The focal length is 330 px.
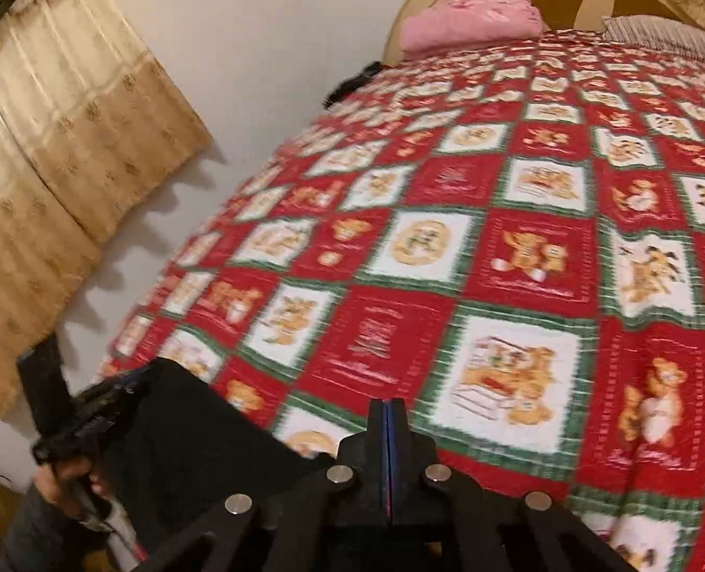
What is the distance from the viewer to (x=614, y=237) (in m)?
0.174

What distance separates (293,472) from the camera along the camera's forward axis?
15.7 cm

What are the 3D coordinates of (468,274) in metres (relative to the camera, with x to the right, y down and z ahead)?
(0.079, -0.009, 0.214)

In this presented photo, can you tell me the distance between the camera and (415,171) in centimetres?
33.9

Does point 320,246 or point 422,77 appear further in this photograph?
point 422,77

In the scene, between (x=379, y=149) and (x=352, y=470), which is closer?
(x=352, y=470)

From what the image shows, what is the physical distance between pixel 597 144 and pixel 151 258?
1.501 m

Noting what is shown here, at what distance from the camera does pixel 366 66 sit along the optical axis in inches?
62.76

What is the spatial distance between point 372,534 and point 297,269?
0.277 m

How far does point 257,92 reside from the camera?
149.7 cm

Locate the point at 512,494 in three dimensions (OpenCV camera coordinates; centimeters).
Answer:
(7.2, 9.4, 11.2)

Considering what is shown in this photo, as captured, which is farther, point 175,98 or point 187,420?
point 175,98

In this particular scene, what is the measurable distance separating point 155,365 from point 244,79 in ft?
5.538

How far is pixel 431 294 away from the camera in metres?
0.218

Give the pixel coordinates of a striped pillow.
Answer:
(674, 37)

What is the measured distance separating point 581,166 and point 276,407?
335mm

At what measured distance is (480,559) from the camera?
0.041 meters

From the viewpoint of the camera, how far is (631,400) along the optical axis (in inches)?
4.24
